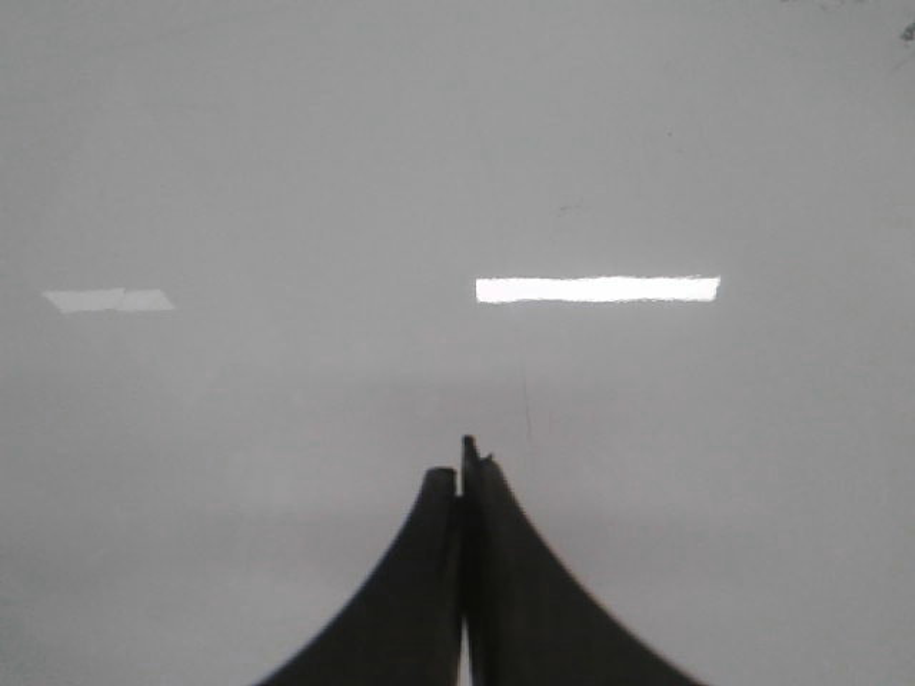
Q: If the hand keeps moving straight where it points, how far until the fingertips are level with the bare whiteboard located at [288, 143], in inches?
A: 9.4 inches
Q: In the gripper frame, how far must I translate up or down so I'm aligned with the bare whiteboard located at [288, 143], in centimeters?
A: up by 3.5 centimeters
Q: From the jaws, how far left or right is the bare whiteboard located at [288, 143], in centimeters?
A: left by 8.2 centimeters
